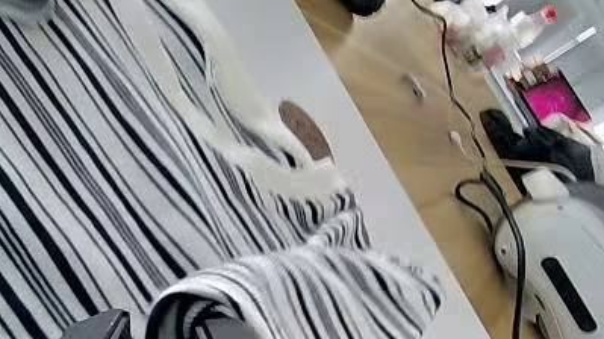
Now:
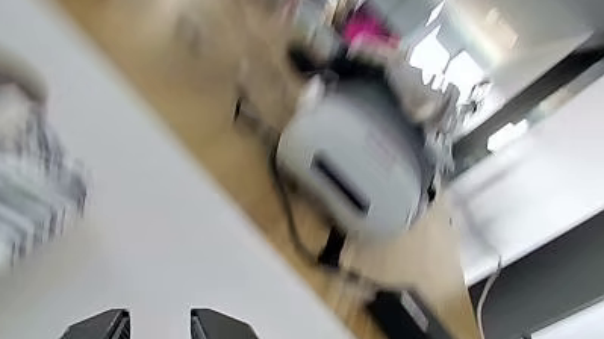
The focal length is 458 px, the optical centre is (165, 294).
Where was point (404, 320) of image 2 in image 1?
out of view
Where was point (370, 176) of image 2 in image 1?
out of view
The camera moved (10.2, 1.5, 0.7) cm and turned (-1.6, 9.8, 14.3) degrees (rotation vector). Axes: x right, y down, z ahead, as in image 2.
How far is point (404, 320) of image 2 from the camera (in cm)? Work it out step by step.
In image 1: out of view, so can't triangulate
Depth ≈ 42.2 cm
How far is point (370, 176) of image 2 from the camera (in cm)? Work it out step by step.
In image 1: out of view, so can't triangulate
Depth ≈ 45.7 cm
